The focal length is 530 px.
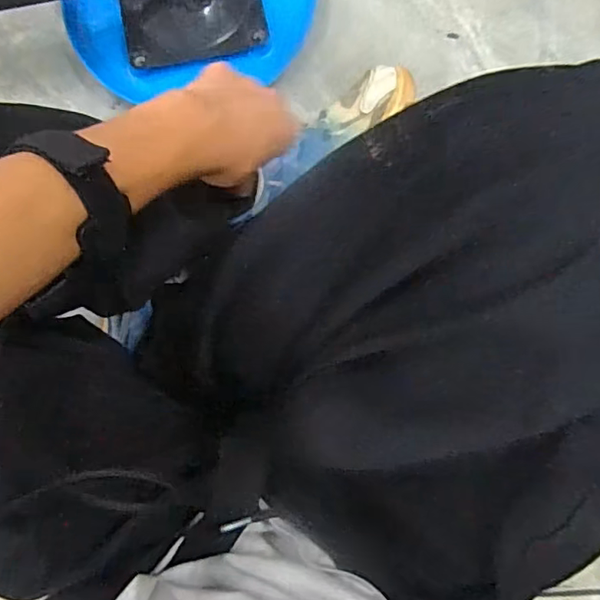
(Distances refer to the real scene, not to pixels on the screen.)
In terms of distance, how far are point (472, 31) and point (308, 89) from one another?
20.5cm

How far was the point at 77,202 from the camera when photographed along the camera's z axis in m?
0.227

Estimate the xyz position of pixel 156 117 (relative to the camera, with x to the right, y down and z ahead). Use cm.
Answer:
(-7.9, -9.7, 27.2)

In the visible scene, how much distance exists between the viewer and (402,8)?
66.7cm

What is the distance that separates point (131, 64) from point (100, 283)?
336mm

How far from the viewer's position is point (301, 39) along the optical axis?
0.635 m

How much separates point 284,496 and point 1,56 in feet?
1.933

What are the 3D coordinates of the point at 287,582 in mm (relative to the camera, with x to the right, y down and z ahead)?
(-13, 175, 338)

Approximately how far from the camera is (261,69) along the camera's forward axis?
62.6cm

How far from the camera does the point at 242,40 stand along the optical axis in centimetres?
61.8

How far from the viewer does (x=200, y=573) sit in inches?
13.12

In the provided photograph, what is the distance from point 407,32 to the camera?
2.178ft

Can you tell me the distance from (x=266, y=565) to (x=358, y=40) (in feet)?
1.883

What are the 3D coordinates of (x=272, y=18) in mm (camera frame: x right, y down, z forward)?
(-40, -328, 625)

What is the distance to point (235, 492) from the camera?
1.136ft

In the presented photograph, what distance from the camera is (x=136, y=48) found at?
58.6cm
